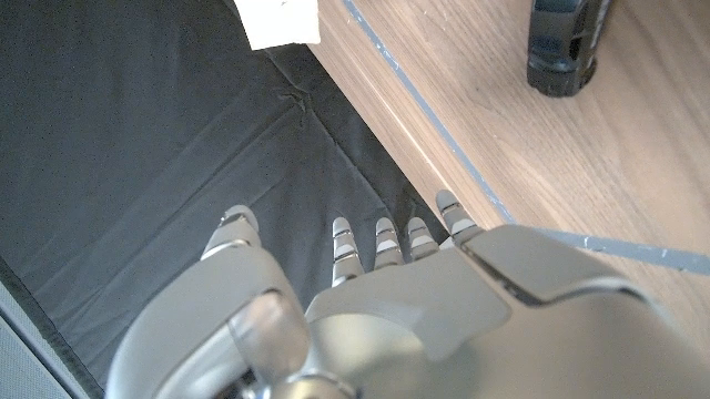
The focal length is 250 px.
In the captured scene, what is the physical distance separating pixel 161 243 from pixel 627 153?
73.1 centimetres

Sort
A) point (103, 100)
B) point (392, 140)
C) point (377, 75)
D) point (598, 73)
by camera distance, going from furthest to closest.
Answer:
point (103, 100)
point (392, 140)
point (377, 75)
point (598, 73)

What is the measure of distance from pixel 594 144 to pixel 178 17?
768mm

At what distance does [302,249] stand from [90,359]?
0.525 meters

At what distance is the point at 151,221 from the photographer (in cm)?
56.0

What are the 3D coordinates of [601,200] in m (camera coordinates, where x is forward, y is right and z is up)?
(0.182, 0.186, 0.004)

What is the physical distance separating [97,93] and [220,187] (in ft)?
1.100

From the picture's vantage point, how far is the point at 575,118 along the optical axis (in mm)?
160

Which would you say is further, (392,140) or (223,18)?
(223,18)

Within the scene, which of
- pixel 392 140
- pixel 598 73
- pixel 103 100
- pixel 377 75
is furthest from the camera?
pixel 103 100

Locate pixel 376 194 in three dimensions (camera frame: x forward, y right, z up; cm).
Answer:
(60.0, 6.6, 2.6)

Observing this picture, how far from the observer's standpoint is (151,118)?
55.8cm

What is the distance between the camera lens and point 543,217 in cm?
25.3

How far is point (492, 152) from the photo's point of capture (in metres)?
0.253

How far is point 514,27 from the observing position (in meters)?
0.155

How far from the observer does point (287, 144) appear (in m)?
0.580

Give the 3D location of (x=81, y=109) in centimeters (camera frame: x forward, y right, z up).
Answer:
(55.6, -60.4, 20.1)

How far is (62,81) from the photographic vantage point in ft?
1.823

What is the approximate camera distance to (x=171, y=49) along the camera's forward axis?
1.834 ft

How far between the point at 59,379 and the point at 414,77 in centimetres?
90.3

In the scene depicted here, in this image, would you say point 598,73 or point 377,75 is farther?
point 377,75

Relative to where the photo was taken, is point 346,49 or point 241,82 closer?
point 346,49

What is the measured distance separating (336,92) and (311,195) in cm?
23.6
